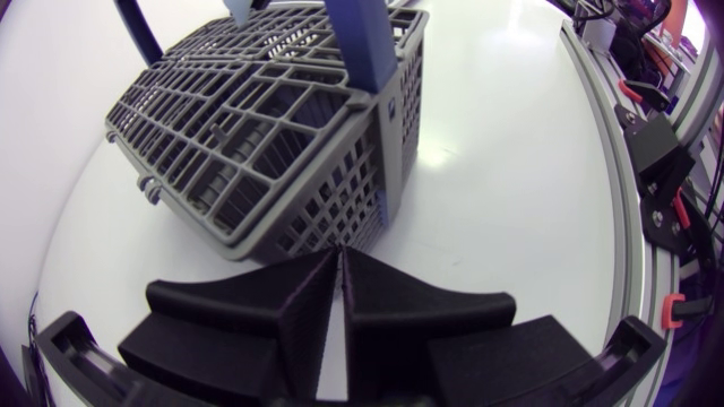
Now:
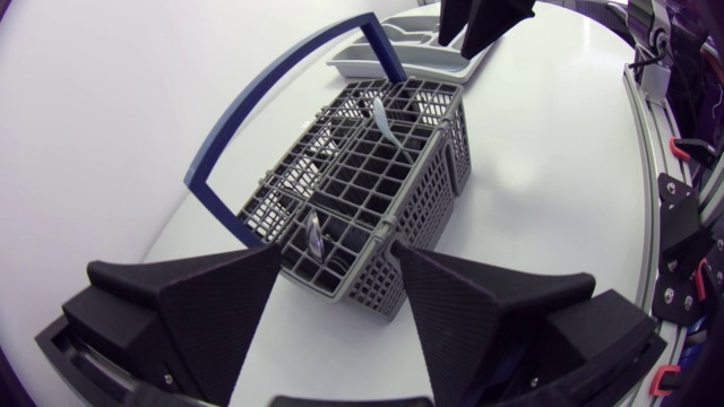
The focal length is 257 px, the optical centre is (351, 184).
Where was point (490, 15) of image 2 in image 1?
out of view
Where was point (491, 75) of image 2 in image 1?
hidden
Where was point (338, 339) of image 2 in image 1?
hidden
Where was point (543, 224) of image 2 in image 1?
[494, 147]
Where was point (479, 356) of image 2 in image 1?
on the gripper
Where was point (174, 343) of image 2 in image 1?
on the gripper
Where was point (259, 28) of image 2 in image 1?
out of view
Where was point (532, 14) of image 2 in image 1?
out of view
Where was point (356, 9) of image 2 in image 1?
out of view
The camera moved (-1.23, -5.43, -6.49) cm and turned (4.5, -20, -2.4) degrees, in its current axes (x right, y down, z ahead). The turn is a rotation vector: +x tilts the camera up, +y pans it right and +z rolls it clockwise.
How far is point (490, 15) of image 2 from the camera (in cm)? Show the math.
In image 1: out of view, so can't triangulate
Depth by eye ≈ 16.6 cm
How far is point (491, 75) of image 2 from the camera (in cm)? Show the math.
In image 1: hidden, so can't triangulate
Depth by eye ≈ 38.7 cm
